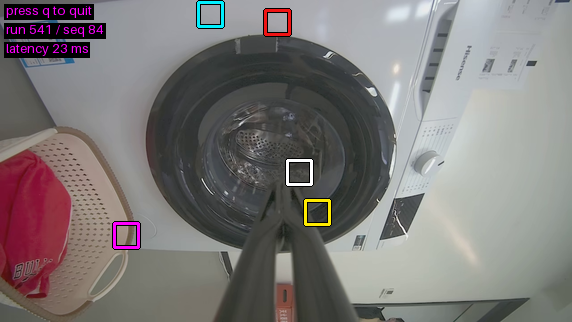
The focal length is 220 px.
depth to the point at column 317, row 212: 20 inches.
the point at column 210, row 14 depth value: 12 inches.
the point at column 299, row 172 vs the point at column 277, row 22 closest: The point at column 277, row 22.
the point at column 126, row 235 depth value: 19 inches.
